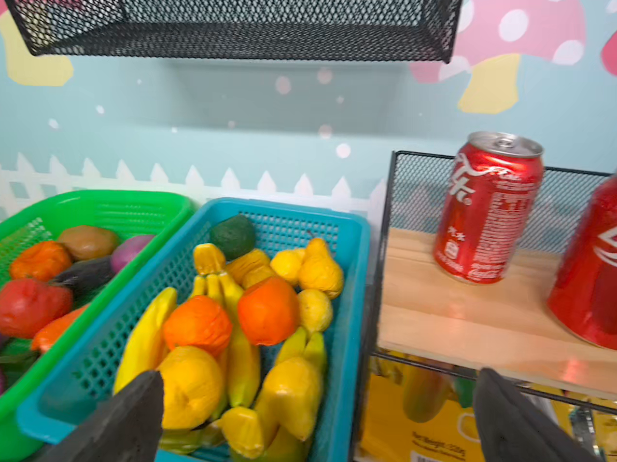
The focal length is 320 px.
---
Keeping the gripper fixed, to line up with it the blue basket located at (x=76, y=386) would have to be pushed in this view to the right.
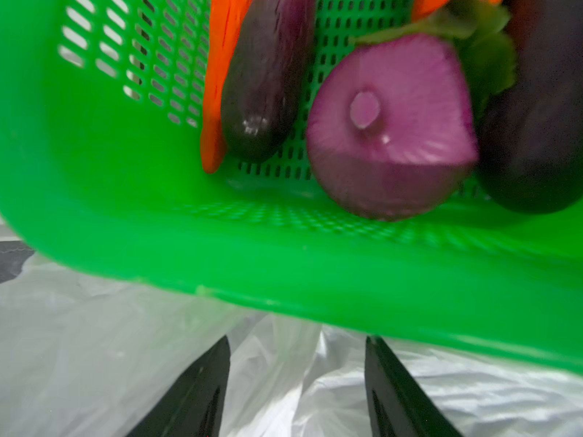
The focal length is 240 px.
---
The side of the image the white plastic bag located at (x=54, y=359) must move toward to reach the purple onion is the right.
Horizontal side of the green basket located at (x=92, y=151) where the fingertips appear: right
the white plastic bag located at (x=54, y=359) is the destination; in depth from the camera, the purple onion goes farther
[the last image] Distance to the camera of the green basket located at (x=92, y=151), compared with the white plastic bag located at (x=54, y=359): closer.
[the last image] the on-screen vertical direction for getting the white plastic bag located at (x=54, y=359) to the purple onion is up
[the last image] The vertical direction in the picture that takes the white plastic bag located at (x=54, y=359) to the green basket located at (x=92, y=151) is up.
